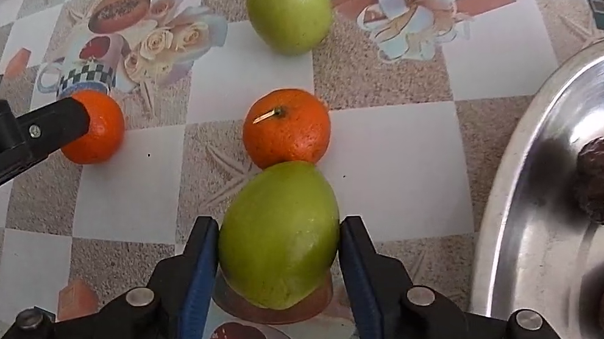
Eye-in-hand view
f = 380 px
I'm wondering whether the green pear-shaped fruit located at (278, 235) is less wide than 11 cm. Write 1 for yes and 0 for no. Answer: 1
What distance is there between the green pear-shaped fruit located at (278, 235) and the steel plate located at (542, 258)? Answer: about 11.6 cm
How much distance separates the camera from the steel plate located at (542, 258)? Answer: about 12.2 cm
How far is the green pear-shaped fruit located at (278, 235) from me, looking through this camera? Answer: about 10.8 cm
